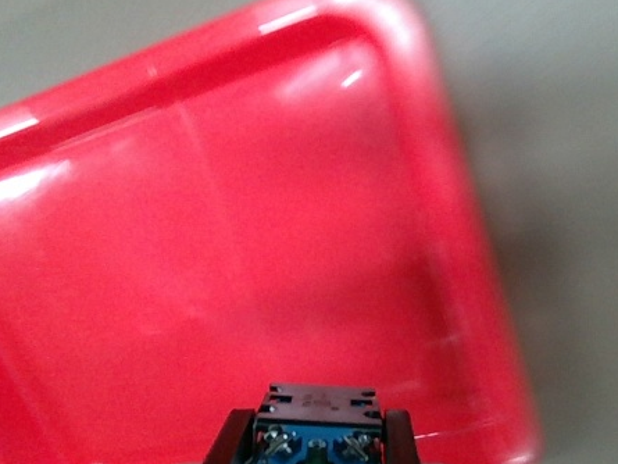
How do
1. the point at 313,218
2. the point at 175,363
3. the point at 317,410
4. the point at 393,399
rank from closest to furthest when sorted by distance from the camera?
1. the point at 317,410
2. the point at 313,218
3. the point at 393,399
4. the point at 175,363

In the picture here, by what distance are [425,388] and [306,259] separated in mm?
98

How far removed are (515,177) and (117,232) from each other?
0.217m

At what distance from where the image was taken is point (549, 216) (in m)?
0.250

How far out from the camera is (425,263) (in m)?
0.272

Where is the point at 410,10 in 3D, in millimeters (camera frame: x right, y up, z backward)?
(46, 99, -239)

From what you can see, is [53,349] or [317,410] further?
[53,349]

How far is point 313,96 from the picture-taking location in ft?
0.857

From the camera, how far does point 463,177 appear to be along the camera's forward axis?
0.837 feet

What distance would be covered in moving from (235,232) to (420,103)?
0.404 ft

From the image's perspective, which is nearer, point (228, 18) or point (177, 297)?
point (228, 18)

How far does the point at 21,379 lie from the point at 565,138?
0.361 m

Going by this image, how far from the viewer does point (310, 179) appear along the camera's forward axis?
0.275 m

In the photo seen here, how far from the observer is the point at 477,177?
0.254 m

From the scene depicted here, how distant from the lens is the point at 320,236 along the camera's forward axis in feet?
0.928

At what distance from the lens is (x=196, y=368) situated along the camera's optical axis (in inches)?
12.93

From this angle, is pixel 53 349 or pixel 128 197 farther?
pixel 53 349

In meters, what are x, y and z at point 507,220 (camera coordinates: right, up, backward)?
(0.097, 0.006, -0.256)

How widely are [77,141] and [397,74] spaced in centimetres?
17.9

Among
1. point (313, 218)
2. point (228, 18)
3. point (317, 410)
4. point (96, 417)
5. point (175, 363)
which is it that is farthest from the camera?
point (96, 417)

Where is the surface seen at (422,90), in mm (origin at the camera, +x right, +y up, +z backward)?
(48, 59, -224)

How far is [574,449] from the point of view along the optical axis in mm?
283

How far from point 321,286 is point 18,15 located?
0.210 meters
